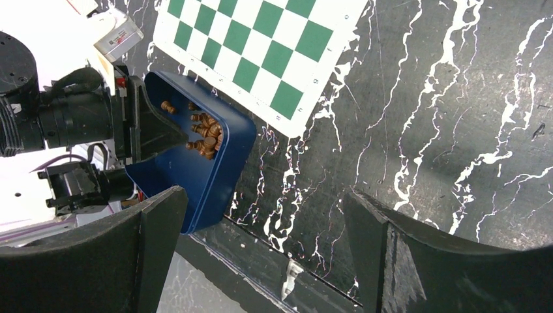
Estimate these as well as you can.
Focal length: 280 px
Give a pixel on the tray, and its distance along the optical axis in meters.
[195, 189], 0.46 metres

